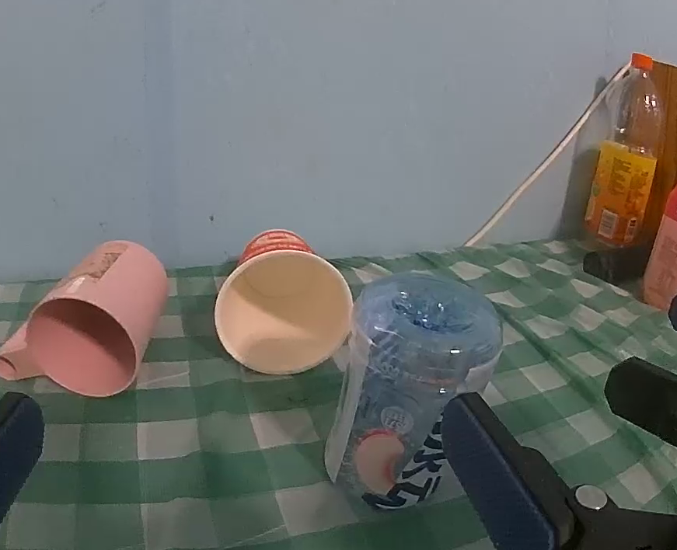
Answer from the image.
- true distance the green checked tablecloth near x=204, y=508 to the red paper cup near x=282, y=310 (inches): 7
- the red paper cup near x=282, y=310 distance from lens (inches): 14
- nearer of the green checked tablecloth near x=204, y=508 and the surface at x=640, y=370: surface at x=640, y=370
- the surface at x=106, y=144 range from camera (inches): 14
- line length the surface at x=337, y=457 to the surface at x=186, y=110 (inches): 12
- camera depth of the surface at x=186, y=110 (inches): 15
